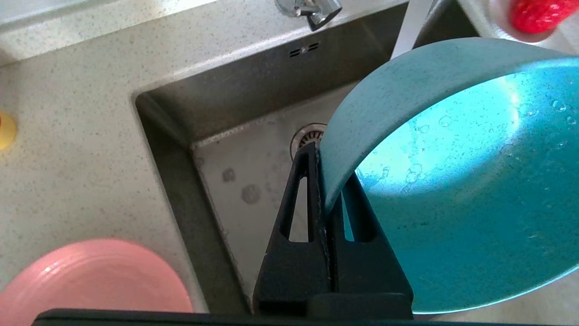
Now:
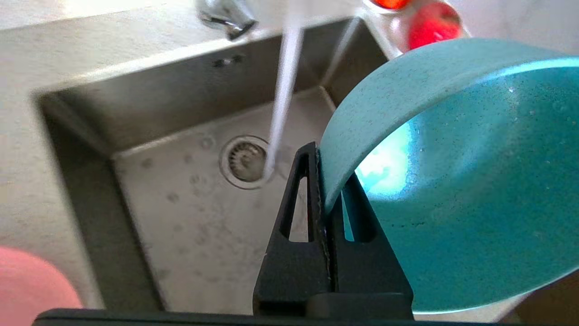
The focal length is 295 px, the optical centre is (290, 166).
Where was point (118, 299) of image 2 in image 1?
[211, 287]
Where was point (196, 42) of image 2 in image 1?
[275, 33]
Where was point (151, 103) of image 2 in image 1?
[229, 95]
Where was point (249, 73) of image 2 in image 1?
[322, 60]
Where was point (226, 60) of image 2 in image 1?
[303, 49]
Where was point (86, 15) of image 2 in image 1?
[171, 13]
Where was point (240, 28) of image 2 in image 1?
[325, 17]
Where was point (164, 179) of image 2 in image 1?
[238, 167]
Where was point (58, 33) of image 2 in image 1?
[148, 33]
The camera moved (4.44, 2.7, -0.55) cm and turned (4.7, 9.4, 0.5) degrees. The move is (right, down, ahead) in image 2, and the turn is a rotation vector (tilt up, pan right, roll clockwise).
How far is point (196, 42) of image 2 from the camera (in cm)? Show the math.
Same point in image 1: (275, 33)
Lens distortion: small
With the camera's turn undone = (275, 33) rotated by (-4.7, -9.4, -0.5) degrees = (226, 59)
Parallax in x = 226 - 196 = 30 px
Pixels from centre = 226 - 290 = -64 px
Depth = (focal length * move right - pixels from centre * move ahead) / parallax = (295 * 4.44 - (-64) * (-0.55)) / 30 = (1309.8 - 35.2) / 30 = 1274.6 / 30 = 42.5 cm
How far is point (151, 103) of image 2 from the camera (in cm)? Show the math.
Same point in image 1: (229, 95)
Lens distortion: small
With the camera's turn undone = (229, 95) rotated by (-4.7, -9.4, -0.5) degrees = (177, 118)
Parallax in x = 177 - 151 = 26 px
Pixels from centre = 177 - 290 = -113 px
Depth = (focal length * move right - pixels from centre * move ahead) / parallax = (295 * 4.44 - (-113) * (-0.55)) / 26 = (1309.8 - 62.15) / 26 = 1247.65 / 26 = 48.0 cm
